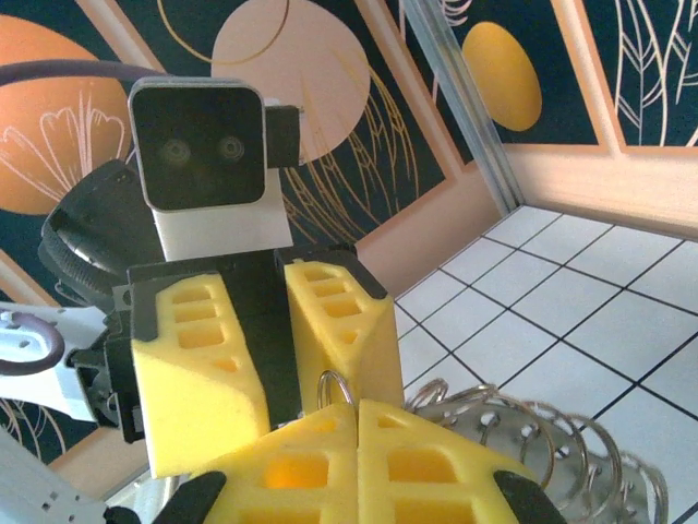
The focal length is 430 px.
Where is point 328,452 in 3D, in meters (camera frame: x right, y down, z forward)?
(-0.003, 0.030, 0.069)

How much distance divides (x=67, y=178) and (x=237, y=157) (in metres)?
0.612

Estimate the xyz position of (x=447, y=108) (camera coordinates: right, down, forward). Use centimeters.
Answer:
(17.7, -28.3, 76.9)

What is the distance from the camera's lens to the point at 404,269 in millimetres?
826

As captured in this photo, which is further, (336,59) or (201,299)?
(336,59)

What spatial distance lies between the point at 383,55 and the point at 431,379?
52.4 cm

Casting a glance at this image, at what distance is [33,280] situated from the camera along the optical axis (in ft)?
2.156

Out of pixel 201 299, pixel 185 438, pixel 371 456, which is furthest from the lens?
pixel 201 299

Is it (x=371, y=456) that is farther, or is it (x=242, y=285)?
(x=242, y=285)

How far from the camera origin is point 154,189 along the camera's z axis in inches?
5.99

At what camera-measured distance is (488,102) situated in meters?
0.736

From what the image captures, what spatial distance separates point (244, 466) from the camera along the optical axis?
0.065 meters

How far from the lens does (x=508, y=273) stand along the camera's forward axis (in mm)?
656

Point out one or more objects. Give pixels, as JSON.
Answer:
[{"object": "keyring", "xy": [346, 385]}]

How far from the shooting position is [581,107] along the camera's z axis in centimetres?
56.7

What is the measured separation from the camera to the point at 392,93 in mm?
736

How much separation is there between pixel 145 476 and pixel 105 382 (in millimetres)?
610

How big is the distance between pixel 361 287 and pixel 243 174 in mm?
67
